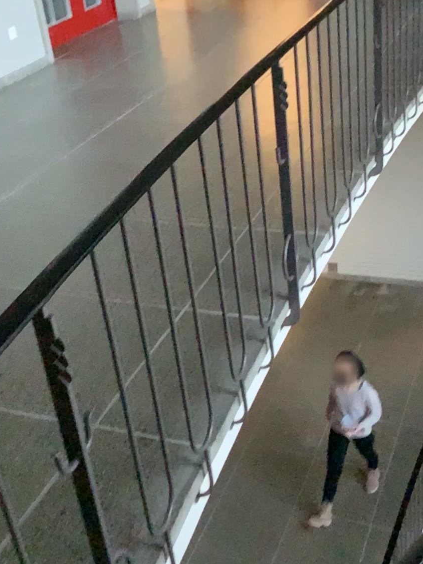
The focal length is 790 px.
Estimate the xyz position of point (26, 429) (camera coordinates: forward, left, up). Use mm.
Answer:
(2444, 565, -451)

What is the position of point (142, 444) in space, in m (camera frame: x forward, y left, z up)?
(2.29, 0.20, -0.46)

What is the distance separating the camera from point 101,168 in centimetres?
422

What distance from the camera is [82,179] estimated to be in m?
4.13

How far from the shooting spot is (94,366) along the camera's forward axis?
99.7 inches

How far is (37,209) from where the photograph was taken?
3.88 metres

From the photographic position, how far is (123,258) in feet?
6.00

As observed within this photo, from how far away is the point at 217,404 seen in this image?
8.18 ft

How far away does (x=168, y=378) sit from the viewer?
2.57 metres

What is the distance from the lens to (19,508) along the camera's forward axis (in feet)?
7.00

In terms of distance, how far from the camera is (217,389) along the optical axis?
2.55 metres
